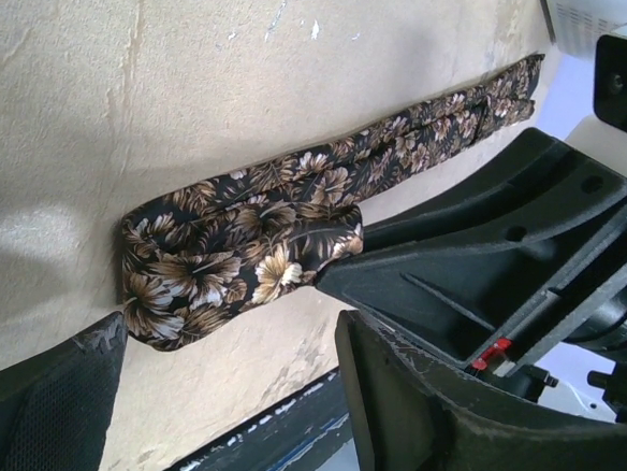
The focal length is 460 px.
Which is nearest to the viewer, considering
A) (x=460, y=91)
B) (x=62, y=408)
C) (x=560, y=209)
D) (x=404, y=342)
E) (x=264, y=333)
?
(x=62, y=408)

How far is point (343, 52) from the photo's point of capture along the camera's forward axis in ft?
0.758

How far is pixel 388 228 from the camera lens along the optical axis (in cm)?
21.1

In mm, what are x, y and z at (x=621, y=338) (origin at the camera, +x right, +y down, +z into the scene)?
(146, 49, 235)

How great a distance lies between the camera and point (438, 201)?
0.220 m

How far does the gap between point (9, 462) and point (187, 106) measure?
123mm

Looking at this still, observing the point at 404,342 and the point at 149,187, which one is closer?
the point at 404,342

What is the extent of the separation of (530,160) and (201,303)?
0.514ft

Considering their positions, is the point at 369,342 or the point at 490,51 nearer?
the point at 369,342

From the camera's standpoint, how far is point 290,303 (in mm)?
285

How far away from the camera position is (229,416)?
274 millimetres

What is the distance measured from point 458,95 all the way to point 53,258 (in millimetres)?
329

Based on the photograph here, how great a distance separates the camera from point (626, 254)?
7.73 inches

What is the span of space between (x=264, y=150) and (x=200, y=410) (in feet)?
0.471

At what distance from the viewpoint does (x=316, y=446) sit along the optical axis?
1.354ft

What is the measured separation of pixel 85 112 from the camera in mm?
129

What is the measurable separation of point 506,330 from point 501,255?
1.32 inches

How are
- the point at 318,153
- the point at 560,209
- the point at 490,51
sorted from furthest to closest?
the point at 490,51 → the point at 318,153 → the point at 560,209

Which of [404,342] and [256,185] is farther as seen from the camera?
[256,185]

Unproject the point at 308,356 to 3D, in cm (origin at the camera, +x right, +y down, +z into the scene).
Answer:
(-0.5, 8.9, 34.1)

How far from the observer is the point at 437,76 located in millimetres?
344

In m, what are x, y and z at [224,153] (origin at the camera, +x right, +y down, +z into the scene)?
(-0.037, -0.034, 0.186)

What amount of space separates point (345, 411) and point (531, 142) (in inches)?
12.72
